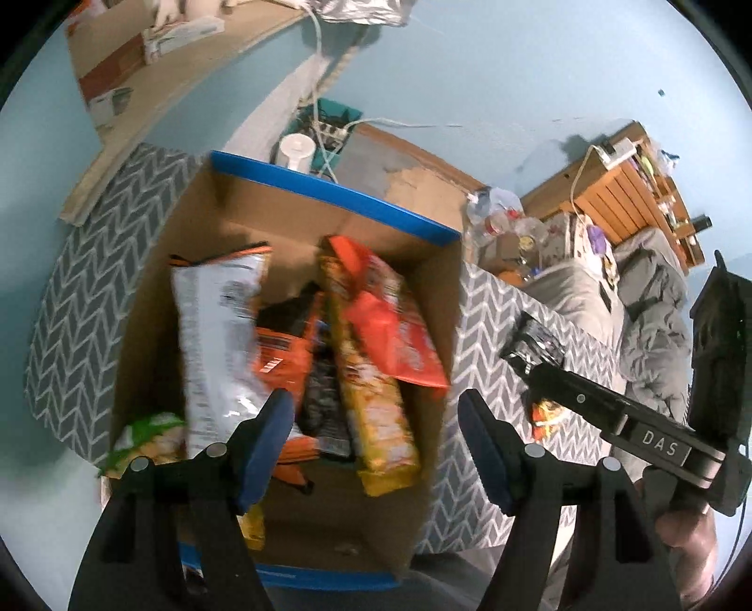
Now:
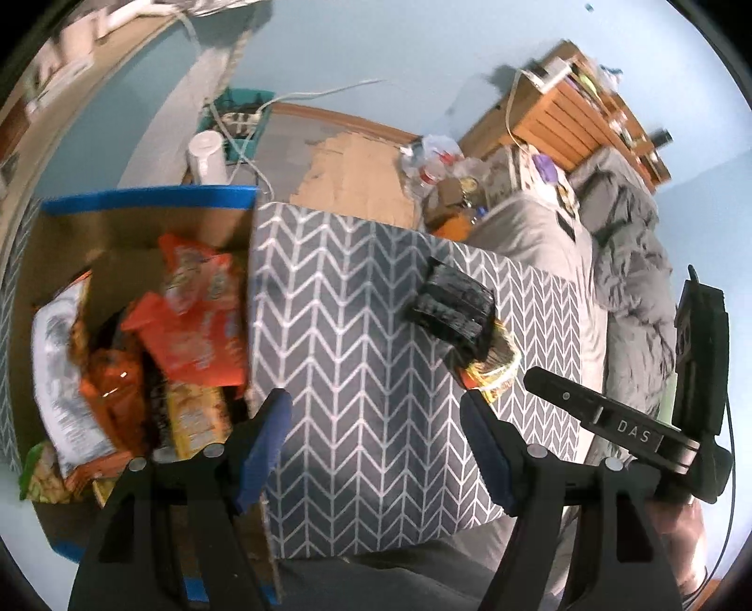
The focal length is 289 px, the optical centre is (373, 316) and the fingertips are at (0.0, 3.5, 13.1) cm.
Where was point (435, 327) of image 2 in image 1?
[521, 368]
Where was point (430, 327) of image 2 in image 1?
[518, 368]
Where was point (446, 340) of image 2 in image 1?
[525, 380]
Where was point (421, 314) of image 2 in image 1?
[516, 356]
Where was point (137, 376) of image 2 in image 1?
[306, 364]
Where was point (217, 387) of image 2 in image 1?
[401, 388]
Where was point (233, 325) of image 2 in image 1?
[429, 340]
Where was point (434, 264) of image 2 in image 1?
[527, 318]
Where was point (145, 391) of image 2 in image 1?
[306, 380]
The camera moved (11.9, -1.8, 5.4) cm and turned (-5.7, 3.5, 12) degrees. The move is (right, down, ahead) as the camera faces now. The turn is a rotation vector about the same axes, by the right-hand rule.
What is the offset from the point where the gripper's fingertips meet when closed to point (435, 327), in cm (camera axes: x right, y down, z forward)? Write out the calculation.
In image 1: (521, 368)
Lens distortion: too large to triangulate
Estimated depth ≈ 31.3 cm
Right of the camera = (x − centre x) × depth / focal length = (435 − 373) × 31.3 / 289 = 6.7 cm
Down from the camera = (y − centre y) × depth / focal length = (327 − 316) × 31.3 / 289 = 1.2 cm
Offset = (right, down, depth) − fingertips = (6.7, 1.2, 31.3) − (0.0, 3.5, 13.1) = (6.7, -2.3, 18.2) cm
If I closed now, would that point be between the fingertips? no
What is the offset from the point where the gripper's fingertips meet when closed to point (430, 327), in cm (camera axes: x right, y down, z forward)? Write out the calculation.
In image 1: (518, 368)
Lens distortion: too large to triangulate
Estimated depth ≈ 31.5 cm
Right of the camera = (x − centre x) × depth / focal length = (430 − 373) × 31.5 / 289 = 6.2 cm
Down from the camera = (y − centre y) × depth / focal length = (327 − 316) × 31.5 / 289 = 1.2 cm
Offset = (right, down, depth) − fingertips = (6.2, 1.2, 31.5) − (0.0, 3.5, 13.1) = (6.2, -2.3, 18.4) cm
If I closed now, would that point be between the fingertips? no
